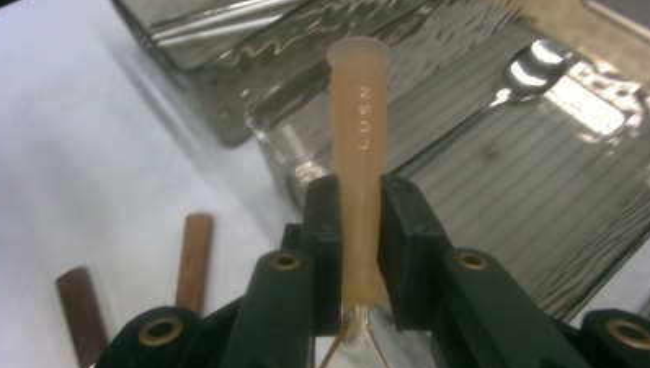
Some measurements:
- Answer this for the image: the spot at pixel (193, 288) closer to the camera than the spot at pixel (515, 110)?
1: No
2: Yes
- 2
- Please tell me the depth of the spot at pixel (405, 95) as seen from the camera.
1: 432 mm
2: 262 mm
- 2
- From the camera, how far is the spot at pixel (219, 285)?
1: 100 mm
2: 210 mm
3: 440 mm
4: 925 mm
- 2
- Depth estimate for the spot at pixel (435, 264), please.
1: 72 mm
2: 115 mm
3: 45 mm
4: 185 mm
- 1
- Tell me how far it is between the spot at pixel (438, 71) and the spot at pixel (193, 288).
1: 392 mm
2: 133 mm
3: 228 mm
4: 78 mm
- 3
